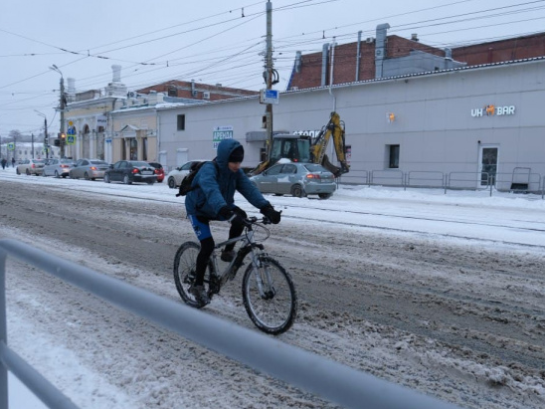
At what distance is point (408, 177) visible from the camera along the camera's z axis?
29864 millimetres

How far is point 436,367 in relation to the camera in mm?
4442

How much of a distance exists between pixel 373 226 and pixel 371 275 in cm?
533

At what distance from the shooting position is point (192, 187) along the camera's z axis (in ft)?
18.4

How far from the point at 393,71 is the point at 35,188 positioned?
1207 inches

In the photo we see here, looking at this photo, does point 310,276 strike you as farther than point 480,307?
Yes

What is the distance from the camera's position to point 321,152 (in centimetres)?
2849

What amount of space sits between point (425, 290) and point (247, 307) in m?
2.58

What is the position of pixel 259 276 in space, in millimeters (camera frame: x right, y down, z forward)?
(-135, 724, 5407)

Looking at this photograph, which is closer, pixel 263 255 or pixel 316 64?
pixel 263 255

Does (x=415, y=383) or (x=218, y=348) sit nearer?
(x=218, y=348)

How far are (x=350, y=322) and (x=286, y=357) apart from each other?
4468mm

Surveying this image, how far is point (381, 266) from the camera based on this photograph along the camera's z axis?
326 inches

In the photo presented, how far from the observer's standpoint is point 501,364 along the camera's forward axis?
4518 mm

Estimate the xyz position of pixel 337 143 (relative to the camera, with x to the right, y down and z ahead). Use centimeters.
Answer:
(338, -315, 2780)

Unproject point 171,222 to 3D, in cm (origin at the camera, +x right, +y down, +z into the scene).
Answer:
(-249, 44, 1319)

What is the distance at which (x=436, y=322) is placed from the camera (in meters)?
5.58

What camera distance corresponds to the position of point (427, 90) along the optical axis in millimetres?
29659

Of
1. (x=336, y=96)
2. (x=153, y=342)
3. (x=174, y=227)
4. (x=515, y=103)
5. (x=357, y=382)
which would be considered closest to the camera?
(x=357, y=382)

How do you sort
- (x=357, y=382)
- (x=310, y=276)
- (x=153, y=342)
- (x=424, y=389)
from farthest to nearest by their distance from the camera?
1. (x=310, y=276)
2. (x=153, y=342)
3. (x=424, y=389)
4. (x=357, y=382)

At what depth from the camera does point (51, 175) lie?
4366 centimetres

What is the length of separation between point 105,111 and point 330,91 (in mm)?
34456

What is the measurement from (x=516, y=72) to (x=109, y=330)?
84.8 feet
